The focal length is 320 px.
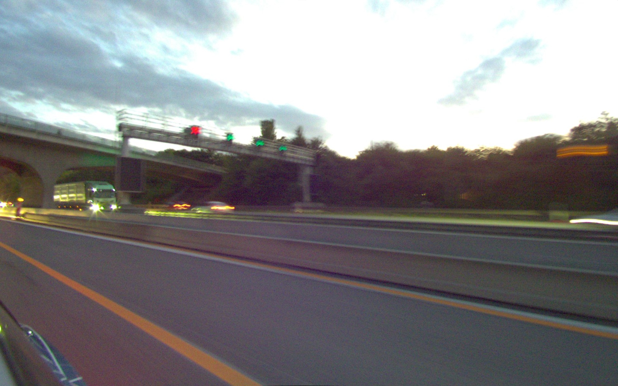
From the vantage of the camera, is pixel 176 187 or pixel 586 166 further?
pixel 176 187

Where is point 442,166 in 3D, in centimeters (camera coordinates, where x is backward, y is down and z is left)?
(-3327, -253, -1434)

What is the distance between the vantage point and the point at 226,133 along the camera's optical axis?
1182 inches

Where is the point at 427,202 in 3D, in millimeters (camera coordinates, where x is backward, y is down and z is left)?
(-32218, 1022, -12413)

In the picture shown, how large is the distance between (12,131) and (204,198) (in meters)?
35.5

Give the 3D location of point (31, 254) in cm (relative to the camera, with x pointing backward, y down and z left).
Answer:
(-856, 163, 727)

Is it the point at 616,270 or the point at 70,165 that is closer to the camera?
the point at 616,270

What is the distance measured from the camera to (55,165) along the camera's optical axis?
32566mm

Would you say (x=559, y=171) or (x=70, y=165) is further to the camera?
(x=70, y=165)

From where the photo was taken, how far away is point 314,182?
1572 inches

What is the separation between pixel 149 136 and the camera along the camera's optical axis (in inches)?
983

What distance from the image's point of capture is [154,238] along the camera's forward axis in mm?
10720

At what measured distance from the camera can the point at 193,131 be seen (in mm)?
27374

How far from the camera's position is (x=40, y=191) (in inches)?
1256

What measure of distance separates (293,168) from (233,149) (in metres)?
16.9

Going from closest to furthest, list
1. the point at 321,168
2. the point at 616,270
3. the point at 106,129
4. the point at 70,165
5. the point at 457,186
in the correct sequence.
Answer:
the point at 616,270 → the point at 106,129 → the point at 457,186 → the point at 70,165 → the point at 321,168

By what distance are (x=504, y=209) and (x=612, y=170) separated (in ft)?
23.6

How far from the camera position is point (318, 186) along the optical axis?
40.1 meters

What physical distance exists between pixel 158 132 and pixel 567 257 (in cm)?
2657

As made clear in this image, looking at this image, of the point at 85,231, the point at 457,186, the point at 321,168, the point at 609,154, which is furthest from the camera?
the point at 321,168

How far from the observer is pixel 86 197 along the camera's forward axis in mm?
39136

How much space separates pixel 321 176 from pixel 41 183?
98.6 ft

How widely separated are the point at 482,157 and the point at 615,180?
10397 millimetres
